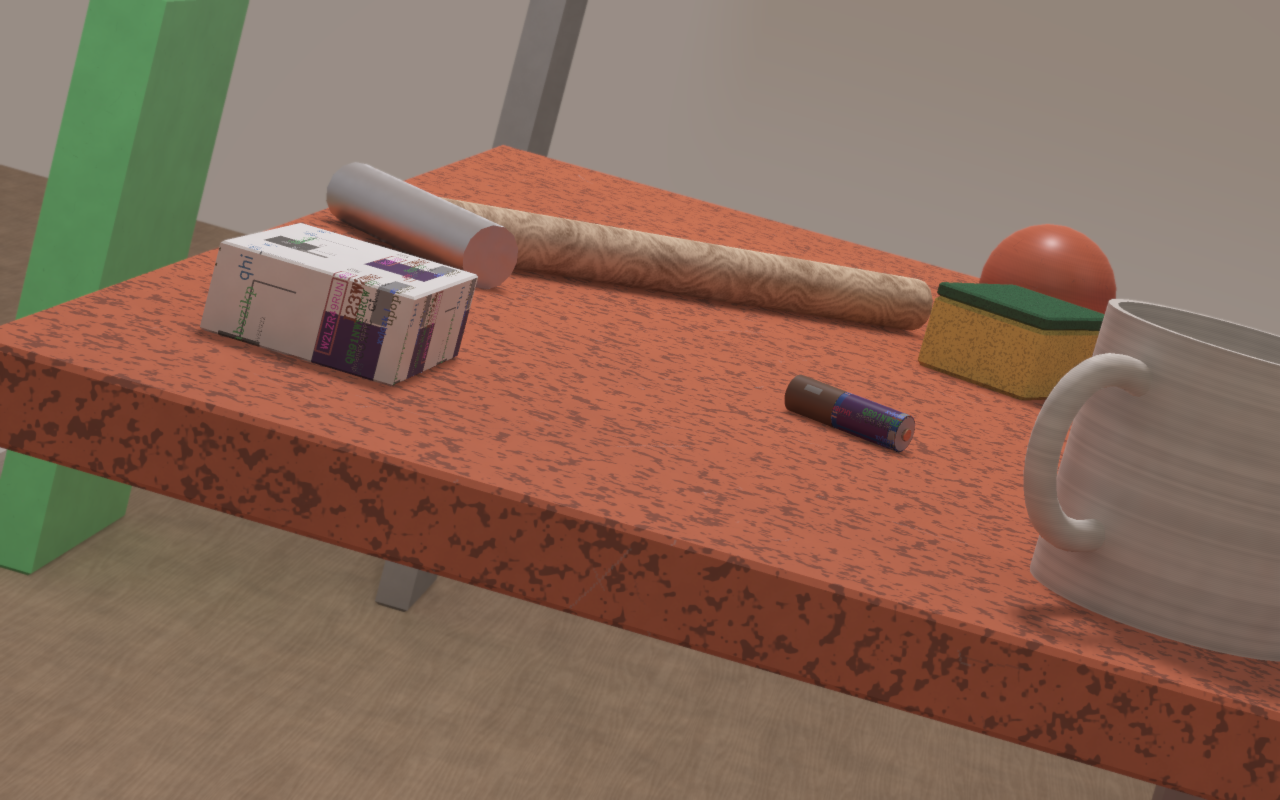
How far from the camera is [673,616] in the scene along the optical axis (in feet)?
2.823

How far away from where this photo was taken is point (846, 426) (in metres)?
1.108

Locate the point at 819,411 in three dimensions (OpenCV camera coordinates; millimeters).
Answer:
(67, 4, 1113)

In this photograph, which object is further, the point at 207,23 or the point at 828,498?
the point at 207,23

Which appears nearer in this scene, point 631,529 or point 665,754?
point 631,529

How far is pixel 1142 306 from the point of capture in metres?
0.963

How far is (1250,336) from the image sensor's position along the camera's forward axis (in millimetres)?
976

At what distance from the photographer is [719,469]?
3.208 feet

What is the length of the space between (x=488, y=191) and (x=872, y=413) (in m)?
0.490

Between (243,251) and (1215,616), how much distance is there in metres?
0.329

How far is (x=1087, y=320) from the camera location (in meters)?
1.348

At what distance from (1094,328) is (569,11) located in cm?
202.8

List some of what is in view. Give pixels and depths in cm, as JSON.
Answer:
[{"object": "battery", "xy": [849, 413], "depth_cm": 110.5}, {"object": "sponge", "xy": [1007, 338], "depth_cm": 131.8}]

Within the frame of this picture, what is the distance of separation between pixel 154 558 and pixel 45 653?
1.460ft

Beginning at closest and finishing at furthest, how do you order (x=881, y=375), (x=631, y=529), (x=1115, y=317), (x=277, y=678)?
(x=631, y=529) → (x=1115, y=317) → (x=881, y=375) → (x=277, y=678)

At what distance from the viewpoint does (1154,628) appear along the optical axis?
0.905 m

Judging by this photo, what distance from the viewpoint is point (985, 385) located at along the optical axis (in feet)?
4.346

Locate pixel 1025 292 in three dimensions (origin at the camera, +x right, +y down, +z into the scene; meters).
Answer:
(0.178, -0.050, 1.386)
